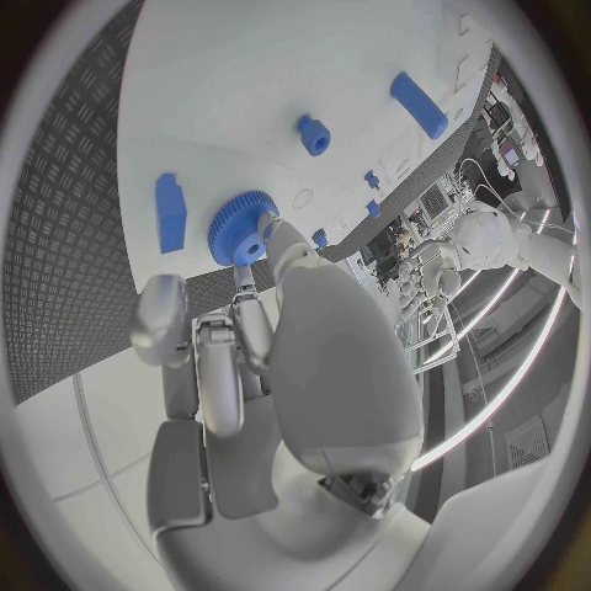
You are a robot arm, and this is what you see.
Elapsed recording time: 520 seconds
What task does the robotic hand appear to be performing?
Grasping a blue gear
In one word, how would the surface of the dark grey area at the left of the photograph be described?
Textured
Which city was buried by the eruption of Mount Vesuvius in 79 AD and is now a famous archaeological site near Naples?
The city was Pompeii.
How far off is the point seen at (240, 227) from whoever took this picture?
Roughly 0.111 meters
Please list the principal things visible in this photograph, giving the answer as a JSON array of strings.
["robotic hand", "blue toothed wheel", "assorted blue parts", "white tabletop", "second robotic hand and arm", "curved light strips", "dark textured surface"]
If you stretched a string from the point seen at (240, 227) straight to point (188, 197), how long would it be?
Roughly 0.040 meters
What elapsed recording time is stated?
The stated elapsed recording time is 520 seconds.
